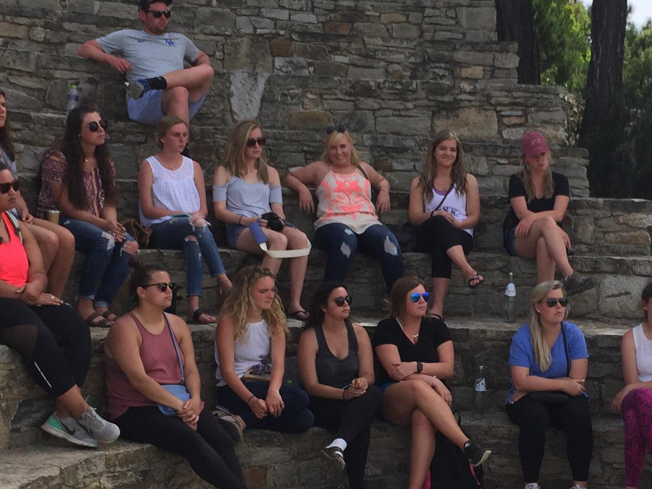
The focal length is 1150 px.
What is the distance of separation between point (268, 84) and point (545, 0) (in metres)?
8.60

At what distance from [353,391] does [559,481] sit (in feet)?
4.40

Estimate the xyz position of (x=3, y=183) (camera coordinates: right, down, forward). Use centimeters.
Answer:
(-142, -26, 542)

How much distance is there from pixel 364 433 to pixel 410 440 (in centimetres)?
35

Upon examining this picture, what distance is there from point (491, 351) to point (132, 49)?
12.5 feet

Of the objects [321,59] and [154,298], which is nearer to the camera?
[154,298]

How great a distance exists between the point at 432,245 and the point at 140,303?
208 cm

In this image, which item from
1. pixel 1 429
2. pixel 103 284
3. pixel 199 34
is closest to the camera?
pixel 1 429

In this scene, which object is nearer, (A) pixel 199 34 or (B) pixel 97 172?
(B) pixel 97 172

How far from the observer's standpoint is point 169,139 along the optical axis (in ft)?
23.0

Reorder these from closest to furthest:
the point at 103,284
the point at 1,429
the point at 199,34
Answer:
1. the point at 1,429
2. the point at 103,284
3. the point at 199,34

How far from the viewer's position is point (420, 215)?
7.37 meters

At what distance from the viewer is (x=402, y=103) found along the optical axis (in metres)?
10.1

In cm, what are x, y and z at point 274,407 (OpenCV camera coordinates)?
(-26, 83, 588)

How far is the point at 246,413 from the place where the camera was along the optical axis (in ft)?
19.5

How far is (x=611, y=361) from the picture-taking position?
6586 millimetres

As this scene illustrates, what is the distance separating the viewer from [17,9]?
10123mm

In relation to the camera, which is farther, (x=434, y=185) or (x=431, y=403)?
(x=434, y=185)

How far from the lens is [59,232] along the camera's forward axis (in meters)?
6.05

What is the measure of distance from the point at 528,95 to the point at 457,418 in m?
4.24

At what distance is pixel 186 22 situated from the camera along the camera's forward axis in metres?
10.5

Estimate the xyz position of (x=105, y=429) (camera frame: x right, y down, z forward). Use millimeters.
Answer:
(-1014, 865, 5468)

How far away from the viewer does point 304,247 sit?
695cm
